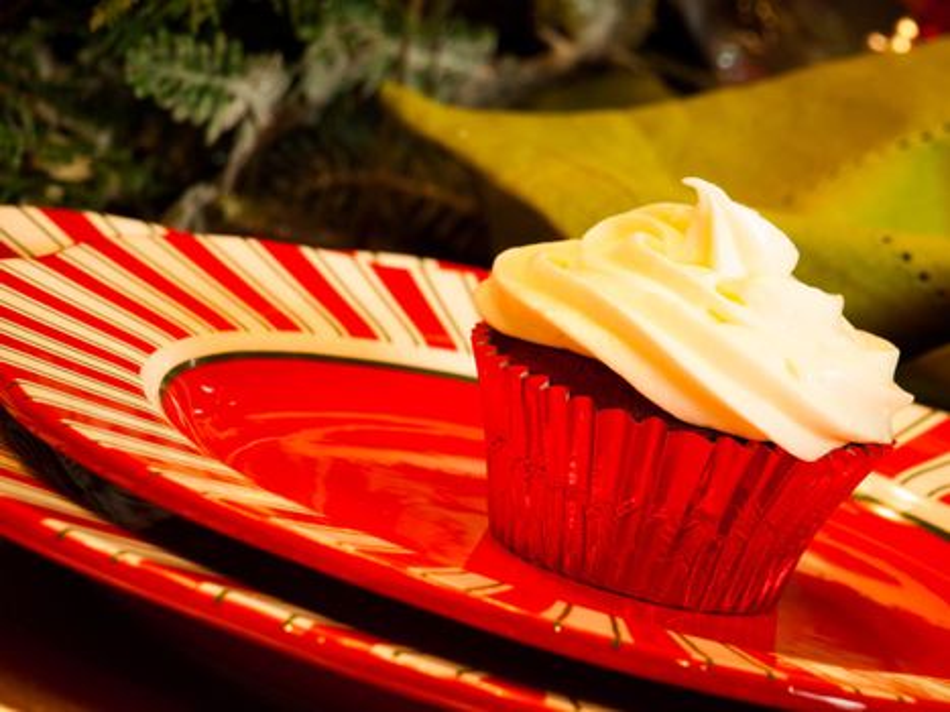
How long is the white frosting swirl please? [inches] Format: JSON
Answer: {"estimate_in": 2.8}
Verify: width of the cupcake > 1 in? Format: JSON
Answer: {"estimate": true}
